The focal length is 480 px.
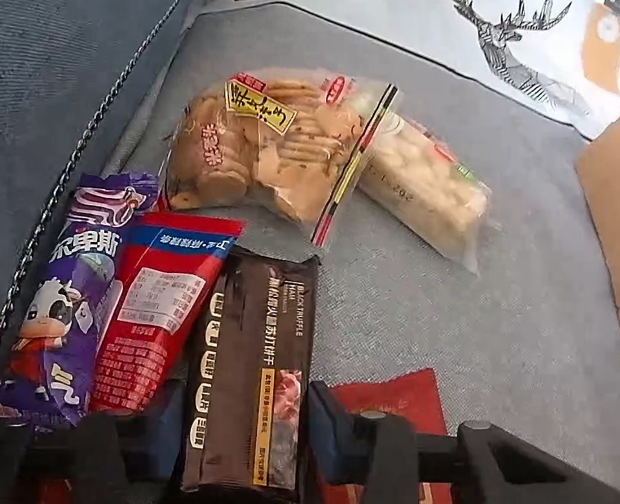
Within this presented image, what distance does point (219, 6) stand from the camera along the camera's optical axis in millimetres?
325

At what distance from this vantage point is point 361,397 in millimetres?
174

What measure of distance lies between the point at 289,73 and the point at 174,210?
0.081m

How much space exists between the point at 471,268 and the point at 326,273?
8.1 centimetres

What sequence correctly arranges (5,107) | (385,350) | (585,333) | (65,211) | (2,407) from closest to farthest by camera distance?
(5,107)
(2,407)
(65,211)
(385,350)
(585,333)

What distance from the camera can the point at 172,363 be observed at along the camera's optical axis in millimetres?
153

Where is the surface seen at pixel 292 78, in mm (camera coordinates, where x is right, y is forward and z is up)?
(-6, 207, 78)

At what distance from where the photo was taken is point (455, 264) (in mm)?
236

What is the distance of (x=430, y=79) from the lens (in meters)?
0.329

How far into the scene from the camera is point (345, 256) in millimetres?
218

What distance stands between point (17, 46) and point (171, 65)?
0.190 meters

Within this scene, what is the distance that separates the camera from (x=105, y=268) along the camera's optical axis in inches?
6.06

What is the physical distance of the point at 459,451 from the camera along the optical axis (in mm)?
88

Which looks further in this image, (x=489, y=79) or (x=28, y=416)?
(x=489, y=79)

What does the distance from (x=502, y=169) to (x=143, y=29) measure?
0.230m

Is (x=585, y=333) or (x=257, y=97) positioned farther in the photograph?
(x=585, y=333)

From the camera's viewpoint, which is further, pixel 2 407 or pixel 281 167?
pixel 281 167

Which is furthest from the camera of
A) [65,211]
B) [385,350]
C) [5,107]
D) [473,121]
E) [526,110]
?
[526,110]

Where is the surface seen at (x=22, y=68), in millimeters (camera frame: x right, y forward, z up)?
(-71, 100, 48)

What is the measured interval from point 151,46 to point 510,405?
25.4 centimetres

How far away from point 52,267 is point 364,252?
13.6 cm

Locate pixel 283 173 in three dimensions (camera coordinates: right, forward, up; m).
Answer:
(-0.011, 0.197, 0.032)

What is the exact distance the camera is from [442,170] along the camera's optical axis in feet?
0.767
